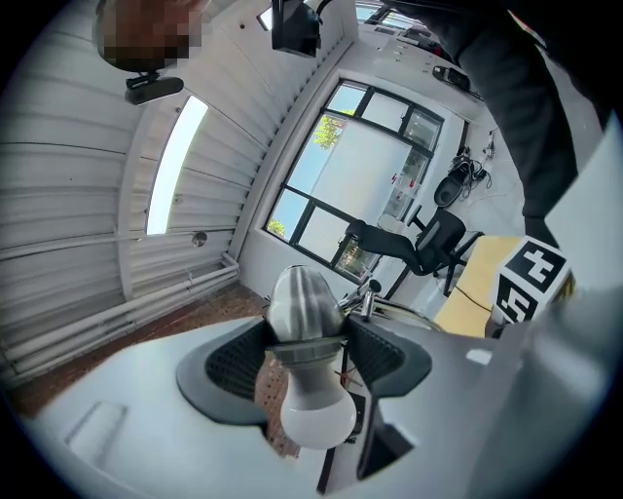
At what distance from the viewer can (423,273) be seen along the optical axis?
1.000 meters

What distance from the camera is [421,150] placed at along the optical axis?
1887 mm

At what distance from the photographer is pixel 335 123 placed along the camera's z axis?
2243 millimetres

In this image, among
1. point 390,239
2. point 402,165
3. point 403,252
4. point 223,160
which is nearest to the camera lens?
point 403,252

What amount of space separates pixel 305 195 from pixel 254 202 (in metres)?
0.905

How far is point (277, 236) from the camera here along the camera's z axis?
9.288ft

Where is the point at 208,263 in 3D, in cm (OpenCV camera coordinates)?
(-179.3, 31.8, 237.7)

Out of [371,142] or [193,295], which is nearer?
[193,295]

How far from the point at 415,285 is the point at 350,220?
1.393 meters

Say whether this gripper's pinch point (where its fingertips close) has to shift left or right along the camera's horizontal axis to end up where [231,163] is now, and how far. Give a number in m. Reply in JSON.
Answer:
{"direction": "left", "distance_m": 1.064}

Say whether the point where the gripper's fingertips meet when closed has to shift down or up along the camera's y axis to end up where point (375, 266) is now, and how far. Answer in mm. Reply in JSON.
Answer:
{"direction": "down", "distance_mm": 307}

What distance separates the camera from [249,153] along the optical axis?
193.7 cm

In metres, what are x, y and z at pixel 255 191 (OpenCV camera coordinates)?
(-0.903, -0.958, 2.401)

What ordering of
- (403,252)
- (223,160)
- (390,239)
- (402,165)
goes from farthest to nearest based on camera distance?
(402,165) > (223,160) > (390,239) > (403,252)

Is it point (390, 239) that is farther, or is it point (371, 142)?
point (371, 142)

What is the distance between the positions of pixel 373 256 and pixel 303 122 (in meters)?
2.661

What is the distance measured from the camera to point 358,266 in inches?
100.06

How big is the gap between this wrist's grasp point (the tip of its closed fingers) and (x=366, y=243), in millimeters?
1160

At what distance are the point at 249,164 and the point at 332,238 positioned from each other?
73.22 inches

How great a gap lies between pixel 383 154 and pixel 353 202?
1.007 m

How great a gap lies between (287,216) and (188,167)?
179.5cm

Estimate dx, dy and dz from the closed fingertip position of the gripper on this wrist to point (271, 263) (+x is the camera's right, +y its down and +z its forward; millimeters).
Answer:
(-672, 267, 2532)

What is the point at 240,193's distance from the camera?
227.8 centimetres

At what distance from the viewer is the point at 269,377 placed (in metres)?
1.416

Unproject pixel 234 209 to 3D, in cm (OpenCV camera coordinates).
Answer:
(-125.4, -63.9, 232.9)

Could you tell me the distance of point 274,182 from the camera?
2406mm

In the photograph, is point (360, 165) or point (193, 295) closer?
point (193, 295)
